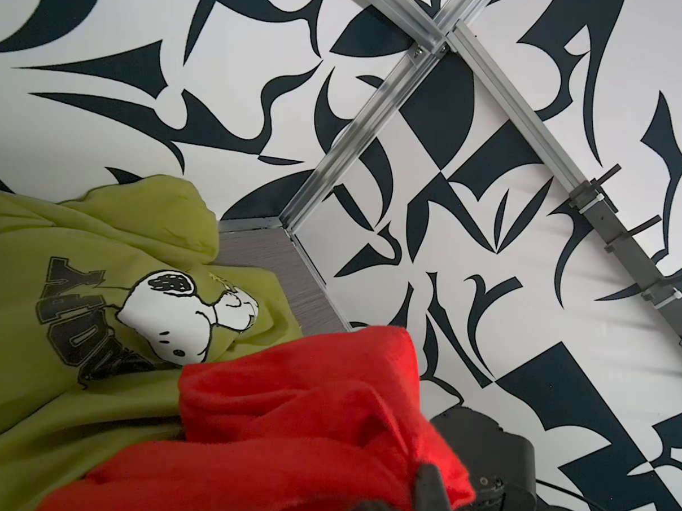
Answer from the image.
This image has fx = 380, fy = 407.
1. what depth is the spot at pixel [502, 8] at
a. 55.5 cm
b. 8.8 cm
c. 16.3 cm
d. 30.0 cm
a.
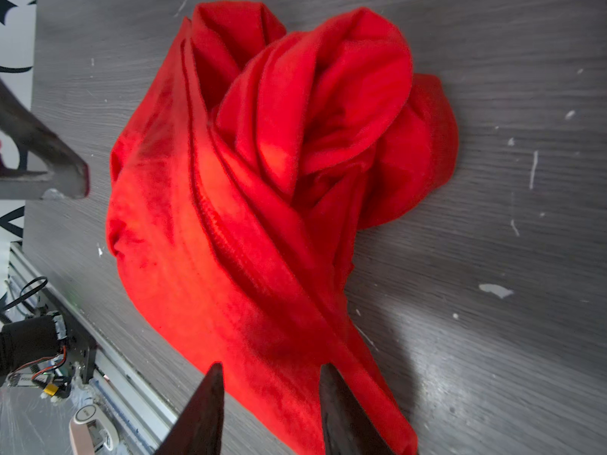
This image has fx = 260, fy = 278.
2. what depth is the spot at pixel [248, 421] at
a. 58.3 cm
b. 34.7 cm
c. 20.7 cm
c.
